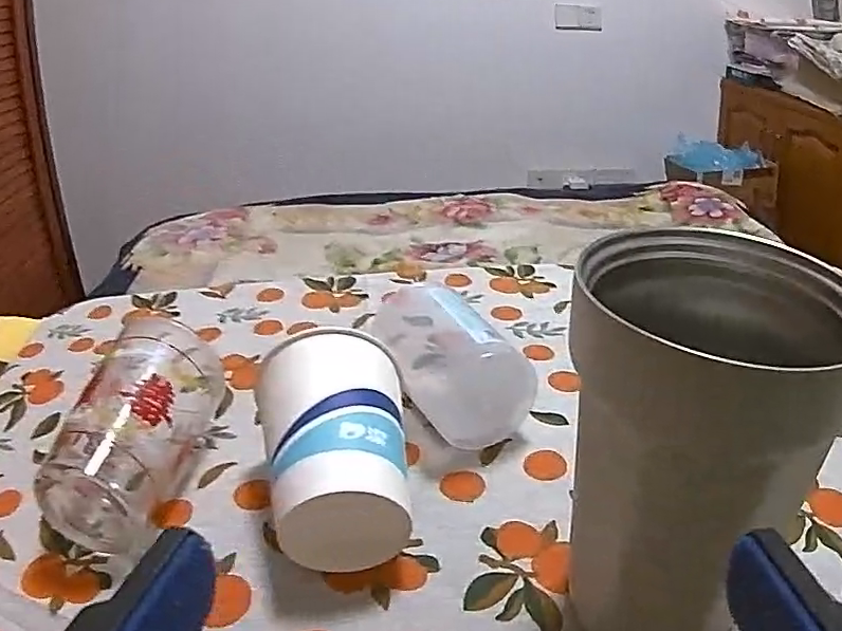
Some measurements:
Does the white paper cup at (328, 396) stretch wider than 11 cm?
=> No
